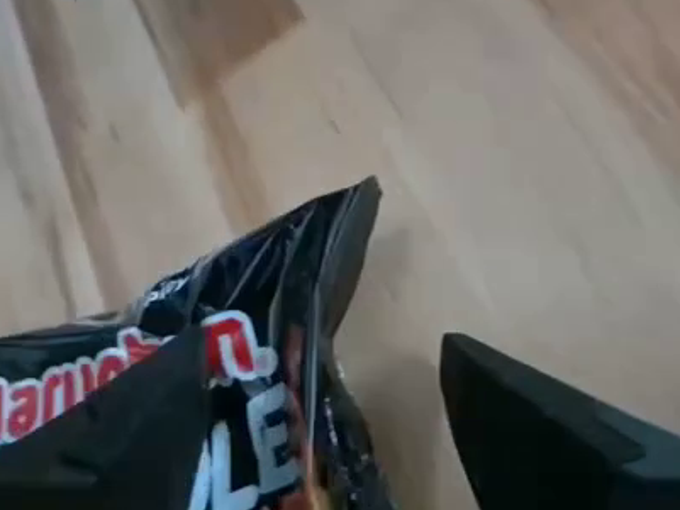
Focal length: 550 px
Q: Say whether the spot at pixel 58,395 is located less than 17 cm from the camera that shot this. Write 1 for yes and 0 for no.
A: 1
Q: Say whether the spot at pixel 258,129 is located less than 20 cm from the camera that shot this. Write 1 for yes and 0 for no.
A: 1
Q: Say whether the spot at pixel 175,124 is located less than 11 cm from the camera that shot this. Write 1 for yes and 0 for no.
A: 0
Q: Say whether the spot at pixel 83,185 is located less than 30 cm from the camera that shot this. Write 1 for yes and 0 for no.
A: 1
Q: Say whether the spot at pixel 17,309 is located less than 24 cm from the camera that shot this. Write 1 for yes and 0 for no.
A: 1
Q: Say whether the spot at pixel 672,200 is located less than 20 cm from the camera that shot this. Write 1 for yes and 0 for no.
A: 1
